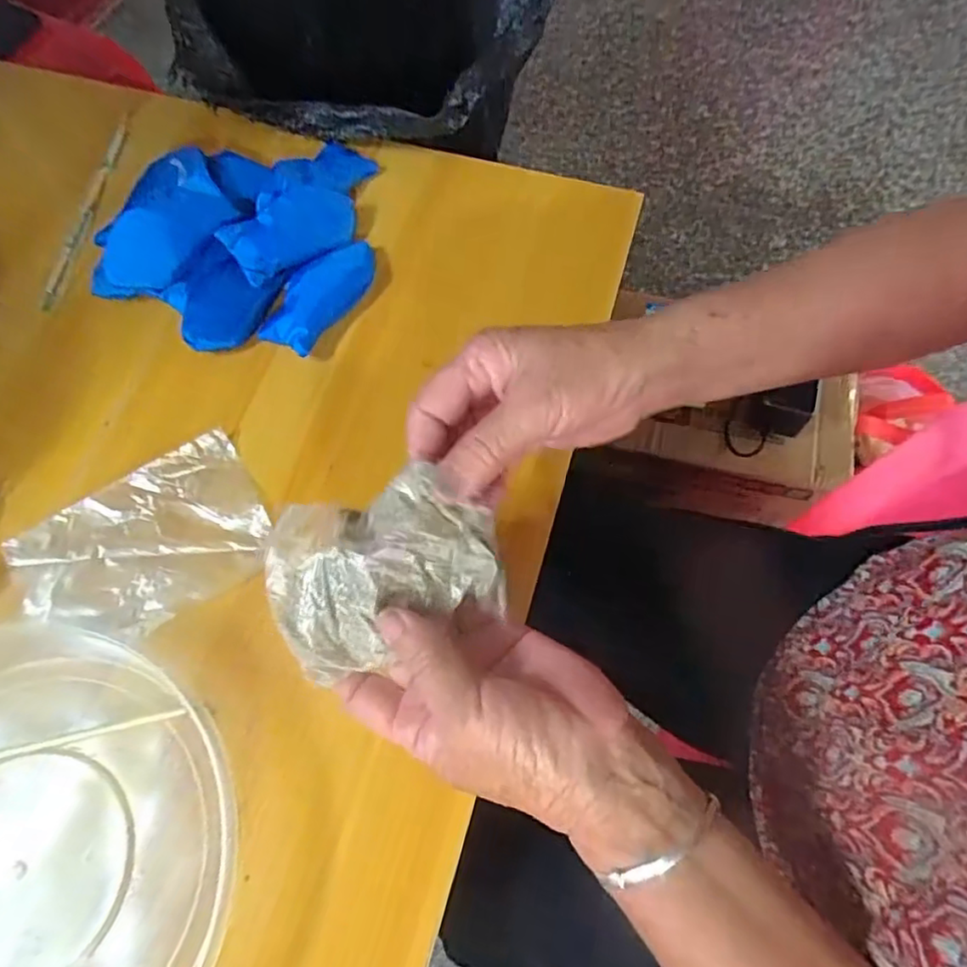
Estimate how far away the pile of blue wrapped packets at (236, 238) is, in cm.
44.2
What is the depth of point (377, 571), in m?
0.269
